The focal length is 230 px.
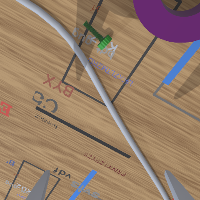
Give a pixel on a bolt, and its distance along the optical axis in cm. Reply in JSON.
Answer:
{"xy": [98, 36], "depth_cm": 17.9}

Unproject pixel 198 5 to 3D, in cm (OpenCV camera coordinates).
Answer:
(6.6, -6.3, 16.0)

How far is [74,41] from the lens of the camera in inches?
7.39

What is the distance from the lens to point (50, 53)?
201 millimetres

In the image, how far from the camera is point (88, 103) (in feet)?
0.725

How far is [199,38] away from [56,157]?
192mm

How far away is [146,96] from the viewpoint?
20.6 cm

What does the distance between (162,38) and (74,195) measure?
0.227 meters

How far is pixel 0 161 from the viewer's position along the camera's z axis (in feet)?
0.953

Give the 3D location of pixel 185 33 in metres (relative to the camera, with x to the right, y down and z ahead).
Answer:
(0.056, -0.044, 0.155)

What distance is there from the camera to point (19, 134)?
259 mm

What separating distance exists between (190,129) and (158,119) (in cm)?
3.0

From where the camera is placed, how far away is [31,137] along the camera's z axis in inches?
10.17

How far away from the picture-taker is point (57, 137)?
0.251m

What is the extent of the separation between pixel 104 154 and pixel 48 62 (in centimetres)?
11.4
